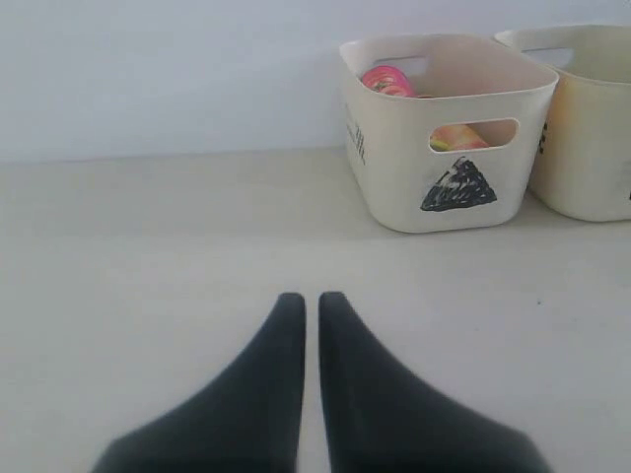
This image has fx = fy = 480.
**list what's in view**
two cream bins, colorful items in one, tabletop, gripper fingers

**Depth estimate for pixel (420,159), please.**
42.0 centimeters

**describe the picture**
A dark two-fingered gripper points over a mostly empty pale surface toward two cream bins at the upper right, one with a dark triangle on its front and some pink and yellow-red items inside.

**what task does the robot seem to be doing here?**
Possibly picking items from or placing them into a bin, but nothing visible confirms which.

**Which is further into the scene, pixel (213,95) or pixel (612,297)?**
pixel (213,95)

**Which of these two is further from the camera: pixel (587,401), the triangle bin seen at (394,187)?**
the triangle bin seen at (394,187)

